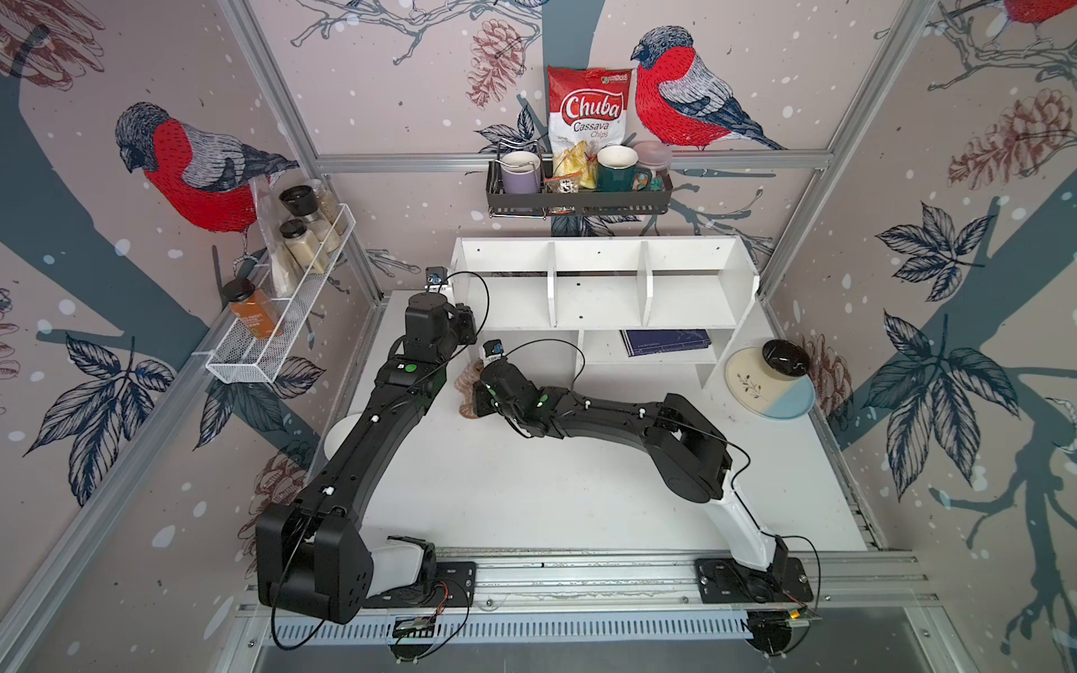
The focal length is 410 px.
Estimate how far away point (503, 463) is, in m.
0.898
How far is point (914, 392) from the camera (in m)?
0.773
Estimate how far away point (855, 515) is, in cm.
84.5
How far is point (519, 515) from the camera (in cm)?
83.0
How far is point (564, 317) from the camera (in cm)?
84.3
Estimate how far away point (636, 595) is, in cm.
73.4
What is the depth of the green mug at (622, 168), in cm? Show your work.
Physical size ~ 10.7 cm
Edge pixels: (596, 168), (647, 168)
Apparent size = 647 - 596 = 51 px
Distance = focal length * physical size / apparent size = 410 * 10.7 / 51 = 86.0 cm
